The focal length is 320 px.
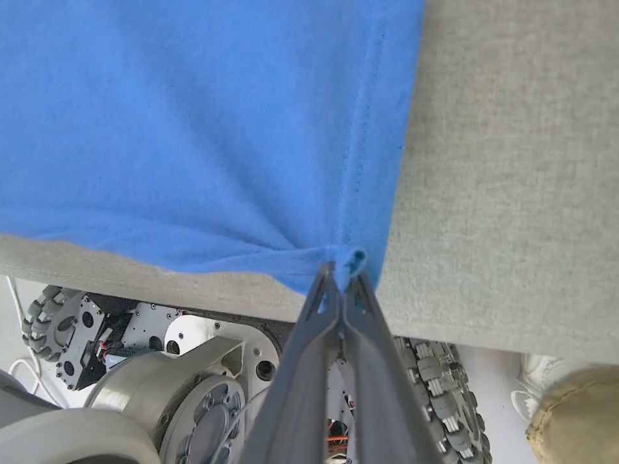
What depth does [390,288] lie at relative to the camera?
5.03 inches

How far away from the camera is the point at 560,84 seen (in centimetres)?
9.0

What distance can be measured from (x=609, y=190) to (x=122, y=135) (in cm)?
18.5

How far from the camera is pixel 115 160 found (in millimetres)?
147

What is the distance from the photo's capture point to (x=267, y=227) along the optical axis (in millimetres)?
124

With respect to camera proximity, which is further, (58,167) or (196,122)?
(58,167)

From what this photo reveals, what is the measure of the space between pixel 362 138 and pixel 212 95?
0.060 m

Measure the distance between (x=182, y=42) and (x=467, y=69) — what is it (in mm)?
104

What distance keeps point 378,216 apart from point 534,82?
6.5cm

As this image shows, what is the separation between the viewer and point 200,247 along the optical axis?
5.25 inches

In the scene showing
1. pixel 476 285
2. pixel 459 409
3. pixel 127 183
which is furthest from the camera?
pixel 459 409

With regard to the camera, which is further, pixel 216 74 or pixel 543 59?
pixel 216 74

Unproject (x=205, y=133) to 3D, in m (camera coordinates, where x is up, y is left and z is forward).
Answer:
(0.038, 0.040, 0.127)

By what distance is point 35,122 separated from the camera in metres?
0.159

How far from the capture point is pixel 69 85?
0.481 ft

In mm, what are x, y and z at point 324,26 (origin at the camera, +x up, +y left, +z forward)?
(68, -5, 104)

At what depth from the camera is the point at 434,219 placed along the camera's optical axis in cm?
11.3

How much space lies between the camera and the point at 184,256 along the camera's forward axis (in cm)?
13.6

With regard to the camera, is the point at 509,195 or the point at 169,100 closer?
the point at 509,195

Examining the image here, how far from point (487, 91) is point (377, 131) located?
38mm

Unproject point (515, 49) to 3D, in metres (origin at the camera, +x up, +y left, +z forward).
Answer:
(0.058, -0.065, 0.093)

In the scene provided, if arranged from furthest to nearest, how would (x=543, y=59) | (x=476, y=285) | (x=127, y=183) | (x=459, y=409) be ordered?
(x=459, y=409), (x=127, y=183), (x=476, y=285), (x=543, y=59)

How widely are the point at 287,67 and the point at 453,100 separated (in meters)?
0.058
